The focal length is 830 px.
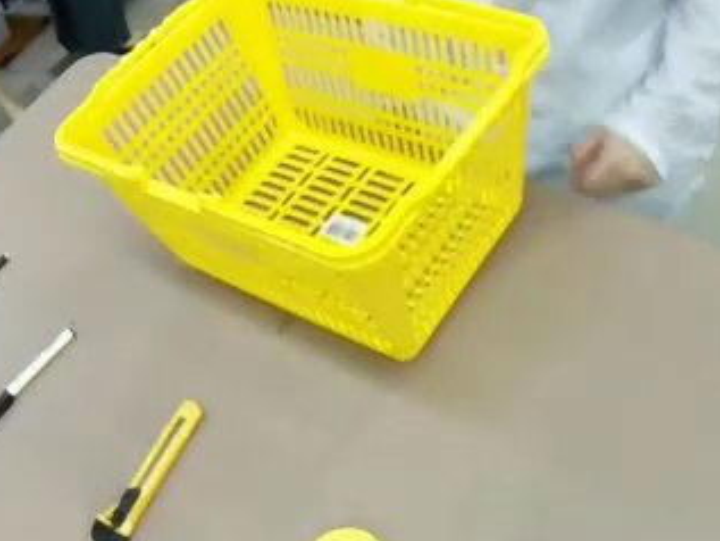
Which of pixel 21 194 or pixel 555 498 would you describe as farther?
pixel 21 194

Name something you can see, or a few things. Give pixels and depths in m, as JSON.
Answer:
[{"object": "yellow-and-black utility knife", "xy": [148, 476], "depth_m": 0.654}, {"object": "yellow basket", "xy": [312, 144], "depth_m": 0.804}]

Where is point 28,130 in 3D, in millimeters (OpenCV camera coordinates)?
(-435, -191, 1025)

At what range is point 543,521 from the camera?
56.4 cm

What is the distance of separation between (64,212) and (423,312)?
19.39 inches

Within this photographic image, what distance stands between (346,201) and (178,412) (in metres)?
0.240

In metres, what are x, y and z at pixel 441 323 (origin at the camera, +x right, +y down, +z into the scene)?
(0.067, 0.044, 0.686)

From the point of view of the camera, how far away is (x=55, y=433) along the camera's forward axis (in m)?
0.716

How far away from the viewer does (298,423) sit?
66.1 centimetres

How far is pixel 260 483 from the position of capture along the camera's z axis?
2.093 feet

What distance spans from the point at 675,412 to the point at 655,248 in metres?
0.154

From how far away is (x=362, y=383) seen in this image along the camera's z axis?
67.0cm

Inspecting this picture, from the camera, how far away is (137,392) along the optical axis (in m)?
0.719

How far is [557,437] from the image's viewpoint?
1.963 ft

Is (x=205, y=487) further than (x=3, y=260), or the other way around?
(x=3, y=260)

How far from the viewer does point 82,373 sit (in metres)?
0.751

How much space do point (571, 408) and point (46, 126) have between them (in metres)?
0.761
